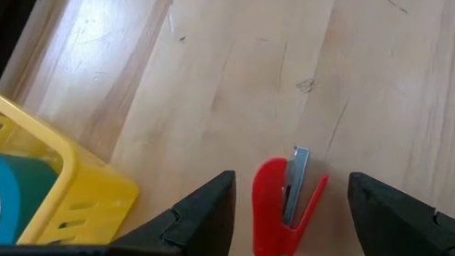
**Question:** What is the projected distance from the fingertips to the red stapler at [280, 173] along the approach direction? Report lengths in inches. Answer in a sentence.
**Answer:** Looking down the gripper's axis, the fingertips are behind the red stapler at [280, 173] by 0.5 in.

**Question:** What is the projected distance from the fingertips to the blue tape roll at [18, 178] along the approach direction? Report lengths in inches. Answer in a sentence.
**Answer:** Looking down the gripper's axis, the fingertips are behind the blue tape roll at [18, 178] by 0.8 in.

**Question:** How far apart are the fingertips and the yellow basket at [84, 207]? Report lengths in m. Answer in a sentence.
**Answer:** The yellow basket at [84, 207] sits 0.078 m from the gripper's fingertips.

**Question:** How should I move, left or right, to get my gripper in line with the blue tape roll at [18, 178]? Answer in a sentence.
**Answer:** In the photo, the blue tape roll at [18, 178] is found to the left of the gripper.

